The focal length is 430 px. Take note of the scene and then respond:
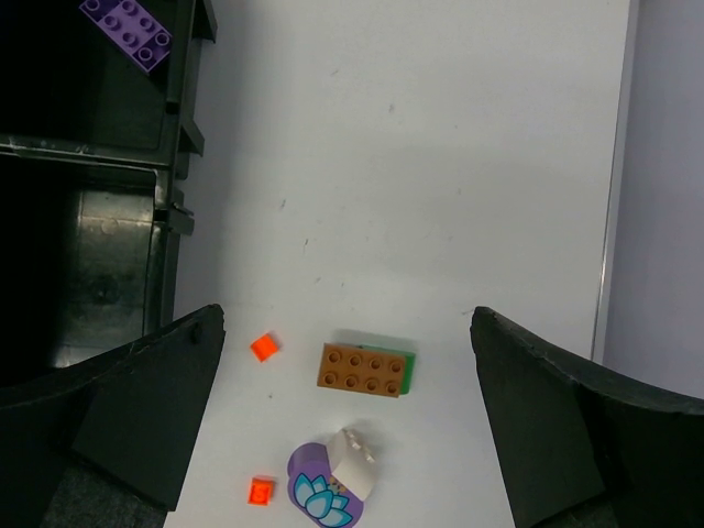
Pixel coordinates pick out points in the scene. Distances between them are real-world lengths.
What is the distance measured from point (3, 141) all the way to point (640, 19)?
539 millimetres

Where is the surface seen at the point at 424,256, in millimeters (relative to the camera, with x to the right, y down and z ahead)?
(53, -4, 363)

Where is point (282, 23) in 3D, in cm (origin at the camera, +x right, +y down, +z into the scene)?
(-6.2, -19.0, 34.2)

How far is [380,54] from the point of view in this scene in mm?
356

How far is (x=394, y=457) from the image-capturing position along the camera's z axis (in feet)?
1.176

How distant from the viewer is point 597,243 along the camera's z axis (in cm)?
39.3

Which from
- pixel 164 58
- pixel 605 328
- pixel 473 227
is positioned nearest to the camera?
pixel 164 58

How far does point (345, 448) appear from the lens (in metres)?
0.321

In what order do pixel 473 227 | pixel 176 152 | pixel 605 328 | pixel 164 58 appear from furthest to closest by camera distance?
pixel 605 328 → pixel 473 227 → pixel 164 58 → pixel 176 152

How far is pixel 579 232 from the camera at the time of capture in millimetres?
389

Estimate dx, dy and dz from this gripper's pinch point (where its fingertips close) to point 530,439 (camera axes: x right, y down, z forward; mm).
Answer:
(44, 22, -53)

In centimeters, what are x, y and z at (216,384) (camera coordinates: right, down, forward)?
(-11.2, 9.5, 33.3)

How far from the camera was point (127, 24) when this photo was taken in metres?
0.301

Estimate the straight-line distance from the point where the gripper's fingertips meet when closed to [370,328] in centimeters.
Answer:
20.9

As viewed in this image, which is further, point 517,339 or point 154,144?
point 154,144

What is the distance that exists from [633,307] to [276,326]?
0.325 metres

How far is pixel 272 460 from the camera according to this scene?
1.118 ft

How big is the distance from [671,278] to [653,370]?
0.081 meters

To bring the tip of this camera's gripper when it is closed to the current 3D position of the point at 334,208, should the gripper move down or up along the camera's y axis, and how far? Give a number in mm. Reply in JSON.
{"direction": "up", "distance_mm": 62}

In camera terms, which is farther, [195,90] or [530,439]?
[195,90]

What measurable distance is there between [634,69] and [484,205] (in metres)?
0.213

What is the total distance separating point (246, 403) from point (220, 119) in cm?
22.2

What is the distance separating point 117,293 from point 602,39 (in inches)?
18.51

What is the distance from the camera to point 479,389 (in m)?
0.371

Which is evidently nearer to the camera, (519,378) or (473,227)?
(519,378)

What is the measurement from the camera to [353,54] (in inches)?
13.88

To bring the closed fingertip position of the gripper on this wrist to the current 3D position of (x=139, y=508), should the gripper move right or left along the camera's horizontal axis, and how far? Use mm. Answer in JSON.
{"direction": "left", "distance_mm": 44}
